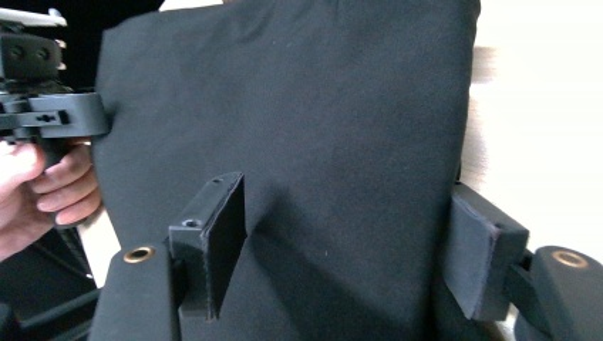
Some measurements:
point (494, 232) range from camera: 6.3 centimetres
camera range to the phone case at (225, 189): not in frame
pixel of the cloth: (306, 112)
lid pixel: lid not found
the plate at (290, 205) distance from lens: can't see any plate
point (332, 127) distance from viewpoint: 10.5 centimetres
